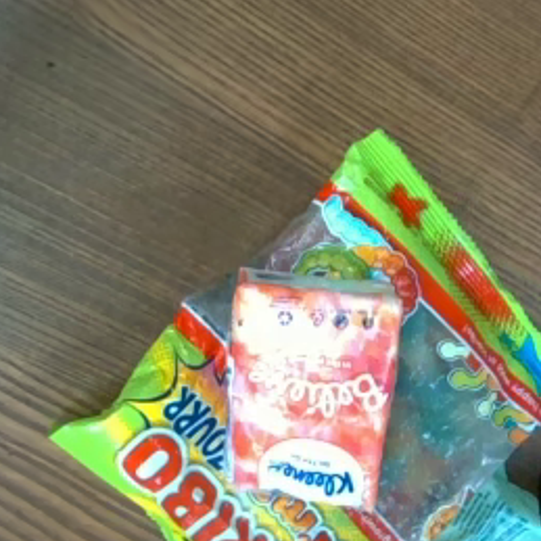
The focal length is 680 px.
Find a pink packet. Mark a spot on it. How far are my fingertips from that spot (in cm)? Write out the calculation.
Where the fingertips would meet: at (202, 475), depth ~ 9.5 cm
Pink packet: at (316, 326), depth ~ 20.7 cm
Forward = object depth - fingertip depth = 20.7 - 9.5 = 11.2 cm
Right of the fingertips ~ 3.3 cm
Down from the fingertips ~ -0.6 cm
Total distance = sqrt(forward**2 + right**2 + down**2) = sqrt(11.2**2 + 3.3**2 + (-0.6)**2) = 11.7 cm
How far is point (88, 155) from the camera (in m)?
0.250
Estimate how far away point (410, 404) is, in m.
0.237
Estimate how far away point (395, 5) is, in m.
0.250
